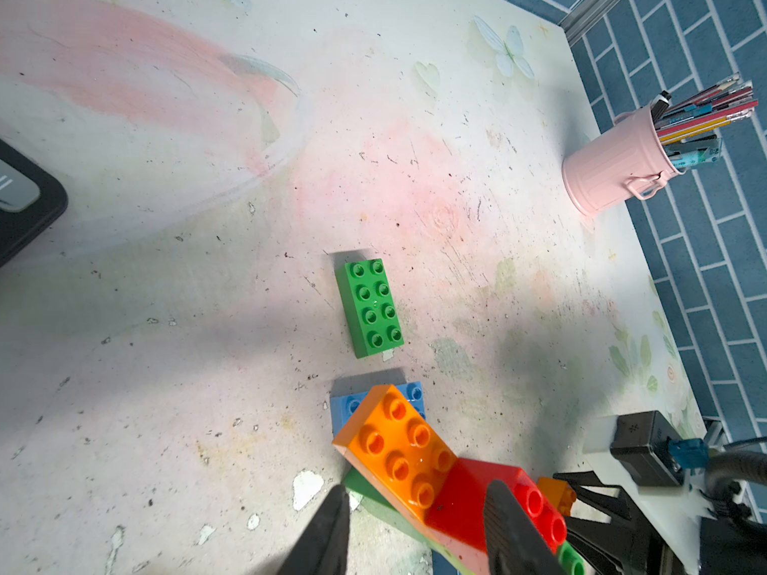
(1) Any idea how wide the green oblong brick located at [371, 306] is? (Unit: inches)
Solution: 1.4 inches
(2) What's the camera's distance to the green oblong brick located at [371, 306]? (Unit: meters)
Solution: 0.243 meters
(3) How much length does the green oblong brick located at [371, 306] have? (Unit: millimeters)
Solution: 63 millimeters
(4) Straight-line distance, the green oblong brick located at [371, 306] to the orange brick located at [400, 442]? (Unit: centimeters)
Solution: 11.5 centimeters
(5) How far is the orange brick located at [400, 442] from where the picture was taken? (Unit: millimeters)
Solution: 144 millimeters
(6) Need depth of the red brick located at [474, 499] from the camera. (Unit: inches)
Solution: 5.3 inches
